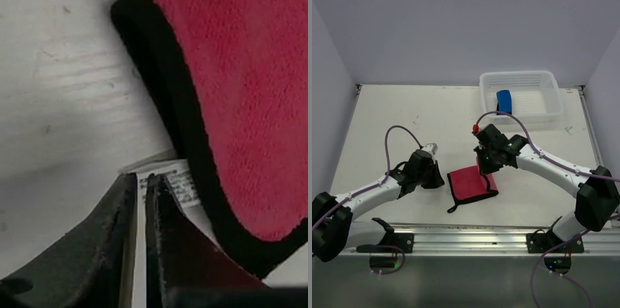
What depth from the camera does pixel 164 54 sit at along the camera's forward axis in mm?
161

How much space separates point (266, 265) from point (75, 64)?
0.403 ft

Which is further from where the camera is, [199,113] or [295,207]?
[295,207]

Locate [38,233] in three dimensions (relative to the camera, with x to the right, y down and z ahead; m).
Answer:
(-0.040, 0.027, 0.179)

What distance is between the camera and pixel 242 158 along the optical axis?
19.2 centimetres

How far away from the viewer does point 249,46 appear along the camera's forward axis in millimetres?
179

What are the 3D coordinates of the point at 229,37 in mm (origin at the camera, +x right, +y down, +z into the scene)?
(27, -42, 174)

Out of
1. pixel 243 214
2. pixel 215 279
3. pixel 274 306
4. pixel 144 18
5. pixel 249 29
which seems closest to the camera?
pixel 274 306

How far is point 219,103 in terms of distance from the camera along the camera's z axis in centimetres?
17.9

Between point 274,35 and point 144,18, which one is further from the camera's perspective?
point 274,35

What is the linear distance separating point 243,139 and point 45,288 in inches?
5.08

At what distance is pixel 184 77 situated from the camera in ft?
0.547

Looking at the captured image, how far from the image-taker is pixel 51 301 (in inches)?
2.60

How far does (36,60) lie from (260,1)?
0.083m

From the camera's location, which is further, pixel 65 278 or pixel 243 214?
pixel 243 214

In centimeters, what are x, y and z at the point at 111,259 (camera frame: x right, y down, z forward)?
(-0.7, 1.8, 8.7)

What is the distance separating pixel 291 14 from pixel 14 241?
5.16 inches

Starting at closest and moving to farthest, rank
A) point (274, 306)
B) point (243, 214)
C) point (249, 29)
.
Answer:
point (274, 306) → point (249, 29) → point (243, 214)

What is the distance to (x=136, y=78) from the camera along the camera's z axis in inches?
6.90

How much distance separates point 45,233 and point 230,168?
7.2cm

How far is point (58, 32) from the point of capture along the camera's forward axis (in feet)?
0.521

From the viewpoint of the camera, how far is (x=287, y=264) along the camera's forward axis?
0.779 ft

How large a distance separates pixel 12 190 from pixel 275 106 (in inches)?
4.02
